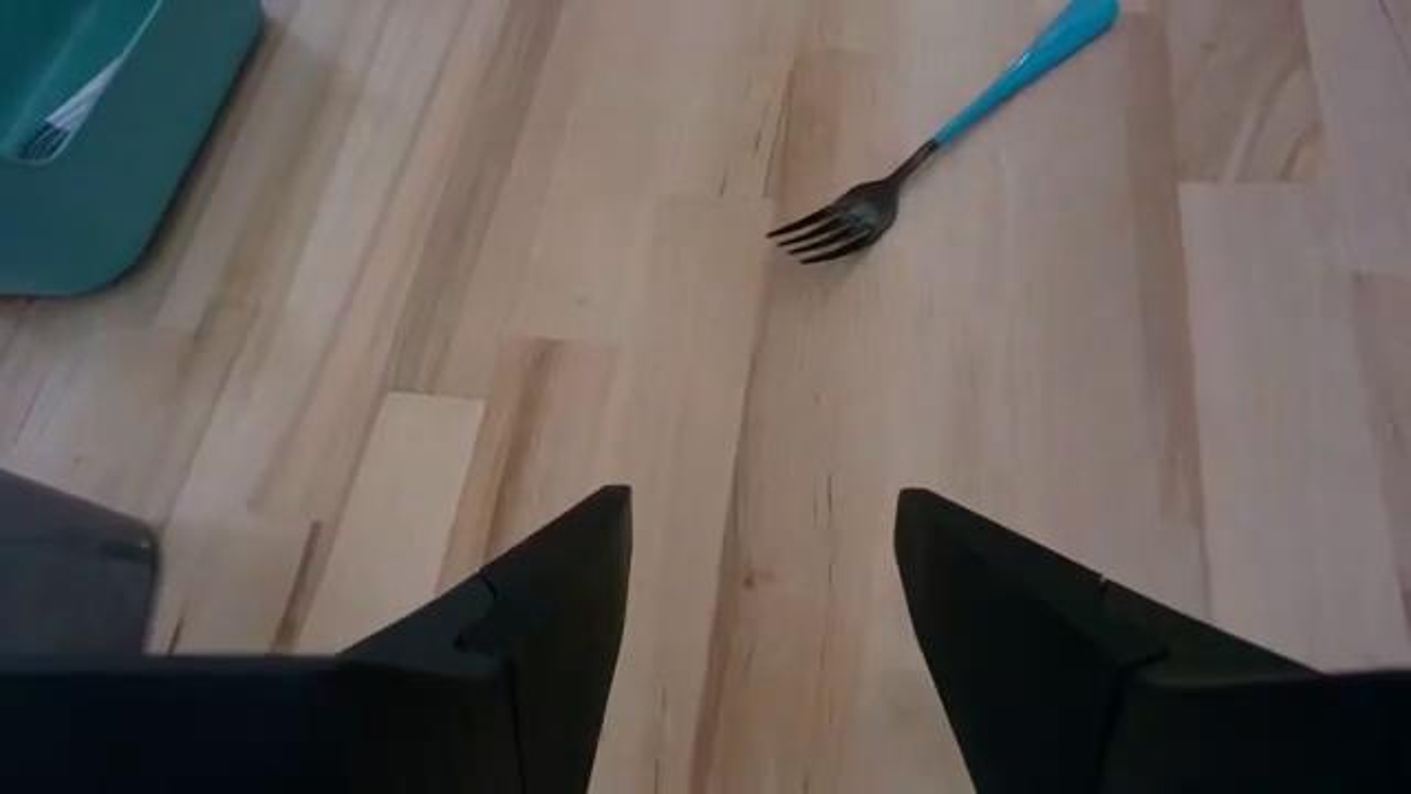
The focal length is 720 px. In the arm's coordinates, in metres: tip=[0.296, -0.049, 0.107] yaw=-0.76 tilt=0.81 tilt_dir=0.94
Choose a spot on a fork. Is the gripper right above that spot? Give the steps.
Fork: at (849, 223)
Where the gripper would land: (798, 635)
Gap right in the image ≈ 0.026 m
Gap up in the image ≈ 0.139 m
Image right, in the arm's axes = (cos(yaw), sin(yaw)) = (cos(-0.76), sin(-0.76)) = (0.725, -0.689)
Image up, in the arm's axes = (-sin(yaw), cos(yaw)) = (0.689, 0.725)
Move = gap right × image right + gap up × image up = 0.026 × (0.725, -0.689) + 0.139 × (0.689, 0.725) = (0.115, 0.083) m
Goal = tip + move = (0.296, -0.049) + (0.115, 0.083) = (0.411, 0.034) m
Distance to move = √(0.115² + 0.083²) = 0.142 m
Lined up (within 0.02 m)? 0.142 ≥ 0.02, so no
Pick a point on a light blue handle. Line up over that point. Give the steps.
Light blue handle: at (1074, 36)
Where the gripper would land: (798, 635)
Gap right in the image ≈ 0.117 m
Gap up in the image ≈ 0.215 m
Image right, in the arm's axes = (cos(yaw), sin(yaw)) = (cos(-0.76), sin(-0.76)) = (0.725, -0.689)
Image up, in the arm's axes = (-sin(yaw), cos(yaw)) = (0.689, 0.725)
Move = gap right × image right + gap up × image up = 0.117 × (0.725, -0.689) + 0.215 × (0.689, 0.725) = (0.233, 0.075) m
Goal = tip + move = (0.296, -0.049) + (0.233, 0.075) = (0.529, 0.026) m
Distance to move = √(0.233² + 0.075²) = 0.245 m
Already lined up (within 0.02 m)? 0.245 ≥ 0.02, so no
